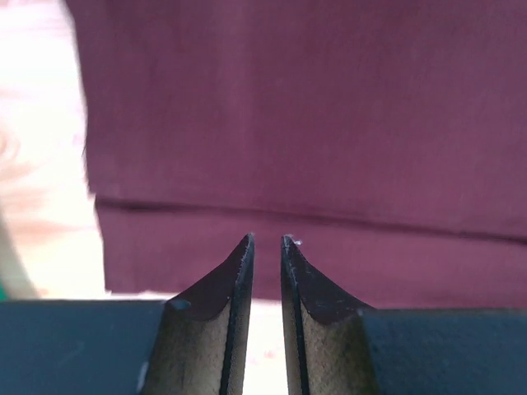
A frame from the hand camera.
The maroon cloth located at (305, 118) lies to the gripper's right.
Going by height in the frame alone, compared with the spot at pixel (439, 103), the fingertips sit lower.
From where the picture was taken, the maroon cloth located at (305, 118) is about 8 inches away.
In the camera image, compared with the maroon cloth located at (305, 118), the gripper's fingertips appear lower.
